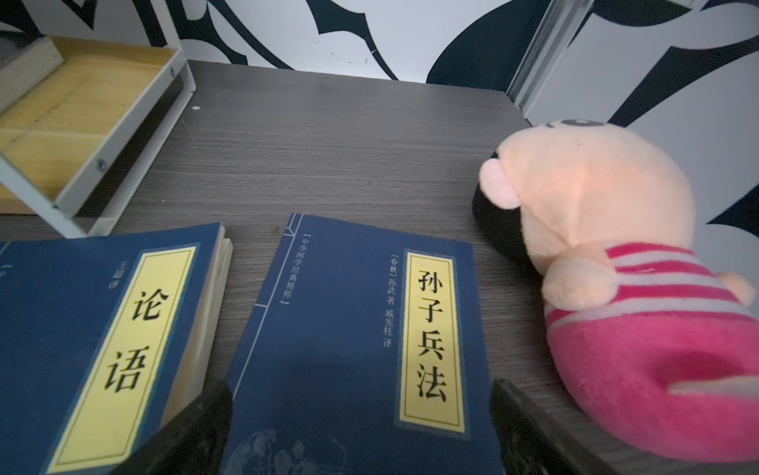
[request] tcp to the pink plush doll at [616, 288] along the approach axis, how far
In millimetres, please. Number only.
[reply] 37
[request] How far should I advance the hand so its fingertips are level with the navy book at [349, 329] (millimetres)? Number only.
[reply] 47
[request] Gripper needs to face the pink plush doll at [616, 288]. What's the shift across and up/down (millimetres)? Number only. Use signs: + is left and up.
[reply] [-118, 14]
